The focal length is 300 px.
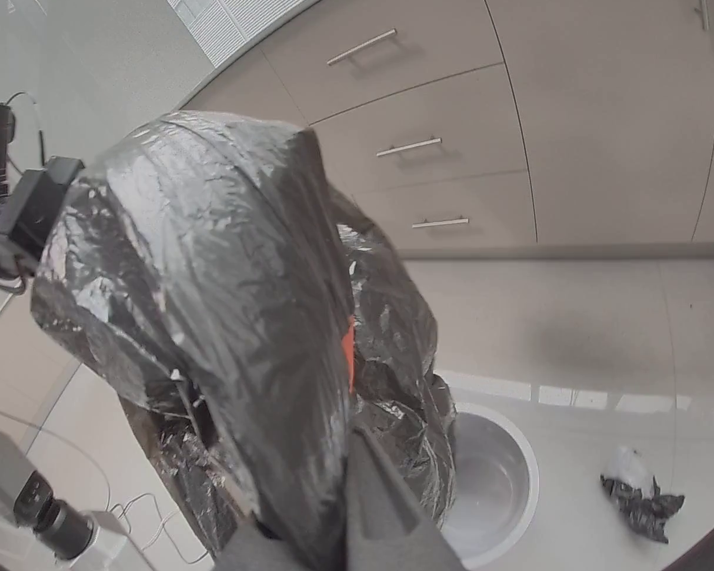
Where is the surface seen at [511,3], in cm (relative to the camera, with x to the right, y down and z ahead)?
(24.4, -41.2, 32.0)

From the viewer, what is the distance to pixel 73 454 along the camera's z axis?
109.1 centimetres

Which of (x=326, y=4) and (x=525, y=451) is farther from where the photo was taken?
(x=326, y=4)

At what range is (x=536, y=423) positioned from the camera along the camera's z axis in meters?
0.562

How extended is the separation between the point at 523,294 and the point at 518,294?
0.012 meters

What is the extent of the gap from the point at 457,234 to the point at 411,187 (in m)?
0.179

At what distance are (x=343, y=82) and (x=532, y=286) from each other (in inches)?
26.82

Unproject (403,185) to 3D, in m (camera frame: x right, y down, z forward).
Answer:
(0.116, -0.240, 0.713)

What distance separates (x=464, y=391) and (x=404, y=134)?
587 mm

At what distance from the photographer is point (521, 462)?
0.371 m

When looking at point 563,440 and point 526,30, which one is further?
point 563,440

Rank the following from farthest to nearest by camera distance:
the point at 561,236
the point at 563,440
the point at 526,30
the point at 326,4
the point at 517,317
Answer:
the point at 517,317 → the point at 561,236 → the point at 563,440 → the point at 326,4 → the point at 526,30

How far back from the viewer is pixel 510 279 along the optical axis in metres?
0.808

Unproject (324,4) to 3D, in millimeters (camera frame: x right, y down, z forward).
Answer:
(-47, -494, 406)

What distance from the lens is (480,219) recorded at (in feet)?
2.322

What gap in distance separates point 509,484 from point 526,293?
0.471 meters

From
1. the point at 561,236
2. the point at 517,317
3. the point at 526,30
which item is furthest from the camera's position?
the point at 517,317

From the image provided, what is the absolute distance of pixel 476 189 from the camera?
63.9 centimetres

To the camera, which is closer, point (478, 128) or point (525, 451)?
point (525, 451)

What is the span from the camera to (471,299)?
0.831 meters

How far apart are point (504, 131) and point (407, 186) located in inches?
10.44

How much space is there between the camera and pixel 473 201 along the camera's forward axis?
2.206ft

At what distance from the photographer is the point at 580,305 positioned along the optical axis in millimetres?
664
